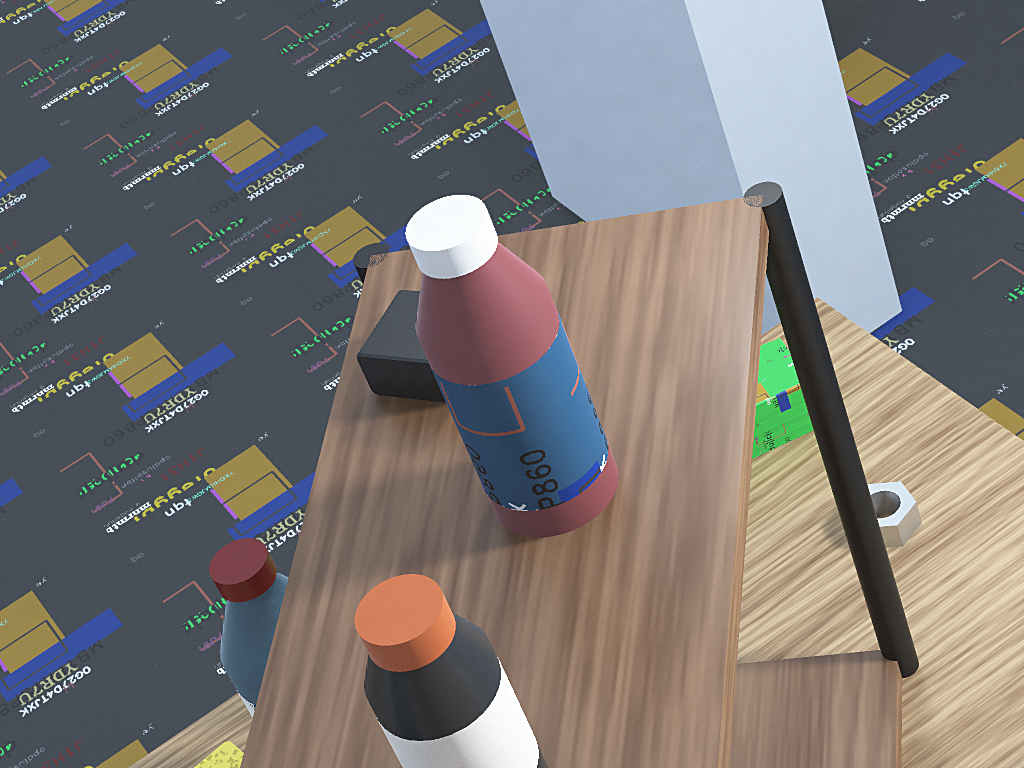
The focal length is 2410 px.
Q1. Next, the distance between the bottle seen at x=508, y=373 and the point at x=858, y=26.
A1. It comes to 2317 millimetres.

Q2. Next, the distance between the point at x=475, y=394 and the point at x=493, y=747.
A2. It comes to 139 millimetres.

Q3. Next, the distance between the point at x=35, y=72 and the point at x=866, y=511.
A3. It comes to 2697 millimetres.

Q4. Next, the distance between the point at x=815, y=696 and the point at x=458, y=275.
A4. It comes to 452 millimetres.

Q5. How far away from the viewer does the bottle seen at x=508, y=373 sit?
A5. It's roughly 860 millimetres from the lens.

